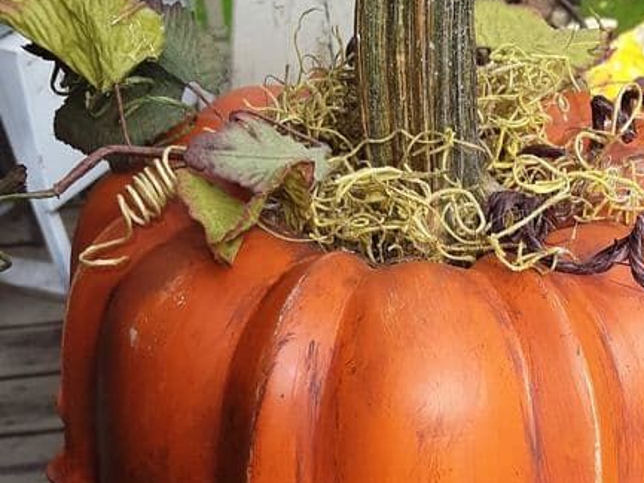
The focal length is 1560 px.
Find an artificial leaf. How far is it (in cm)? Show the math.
Pixel: (253, 155)
Endpoints: (186, 150), (326, 159)
Size in pixels = √((326 - 186)² + (159 - 150)²) = 140 px
Actual size ≈ 4.8 cm
Depth = focal length · actual size / size in pixels = 1560 · 4.8 / 140 = 53.5 cm
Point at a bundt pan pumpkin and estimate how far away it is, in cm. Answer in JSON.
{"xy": [424, 406], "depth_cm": 52.5}
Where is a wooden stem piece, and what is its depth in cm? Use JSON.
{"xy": [415, 45], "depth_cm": 55.5}
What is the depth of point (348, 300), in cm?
54.6
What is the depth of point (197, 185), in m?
0.54
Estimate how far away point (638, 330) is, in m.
0.56
